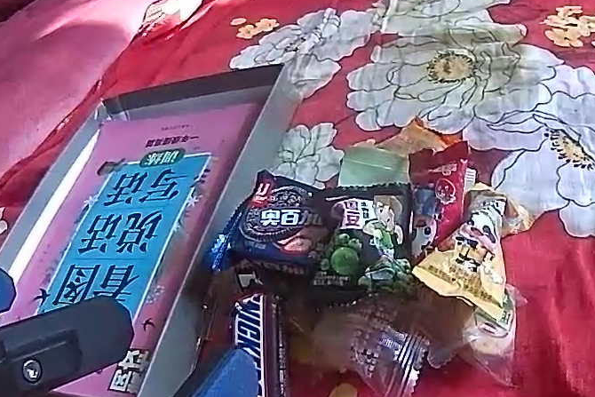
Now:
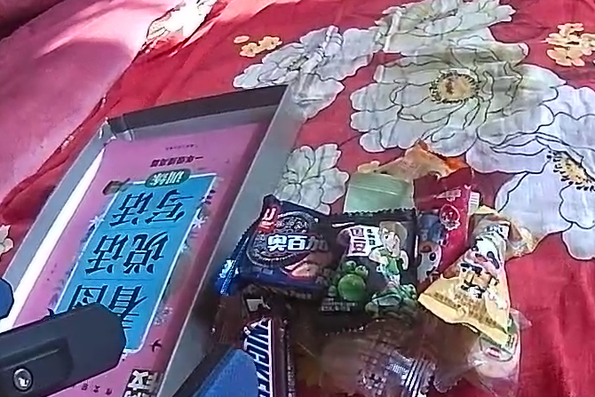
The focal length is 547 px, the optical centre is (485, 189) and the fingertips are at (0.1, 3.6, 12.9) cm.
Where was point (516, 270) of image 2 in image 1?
[512, 247]
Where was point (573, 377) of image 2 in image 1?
[570, 355]
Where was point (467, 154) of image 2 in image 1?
[464, 131]
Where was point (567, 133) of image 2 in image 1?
[564, 112]
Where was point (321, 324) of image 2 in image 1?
[313, 299]
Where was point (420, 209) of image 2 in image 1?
[415, 183]
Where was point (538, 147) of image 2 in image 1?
[535, 125]
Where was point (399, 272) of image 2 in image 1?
[393, 246]
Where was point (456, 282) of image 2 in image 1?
[451, 256]
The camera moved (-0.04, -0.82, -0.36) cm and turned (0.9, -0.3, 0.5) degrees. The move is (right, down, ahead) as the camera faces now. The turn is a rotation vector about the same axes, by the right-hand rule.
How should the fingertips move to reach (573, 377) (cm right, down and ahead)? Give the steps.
Same point in image 1: (570, 355)
Lens distortion: too large to triangulate
Estimated depth: about 23.9 cm
Right of the camera: about 4.0 cm
Down from the camera: about 8.7 cm
From the fingertips = (right, down, depth) - fingertips = (4.0, 8.7, 23.9) - (0.1, 3.6, 12.9) = (3.9, 5.1, 11.0) cm
Is that point where the fingertips would close? no
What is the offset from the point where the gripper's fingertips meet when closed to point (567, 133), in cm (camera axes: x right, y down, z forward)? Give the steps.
Same point in image 1: (564, 112)
Lens distortion: small
Without the rotation = (564, 112) rotated by (-0.9, 0.3, -0.5) degrees = (566, 120)
Shift in y = 120 - 133 = -13 px
Pixels from centre = 120 - 189 = -69 px
Depth = (focal length * move down - pixels from centre * move ahead) / shift = (547 * (-0.82) - (-69) * (-0.36)) / (-13) = (-448.54 - 24.84) / (-13) = -473.38 / (-13) = 36.4 cm
Right of the camera = (x - centre x) * depth / focal length = (567 - 485) * 36.4 / 547 = 5.5 cm
Down from the camera = (y - centre y) * depth / focal length = (133 - 189) * 36.4 / 547 = -3.7 cm
From the fingertips = (right, down, depth) - fingertips = (5.5, -3.7, 36.4) - (0.1, 3.6, 12.9) = (5.4, -7.3, 23.5) cm
Is that point where the fingertips would close? no
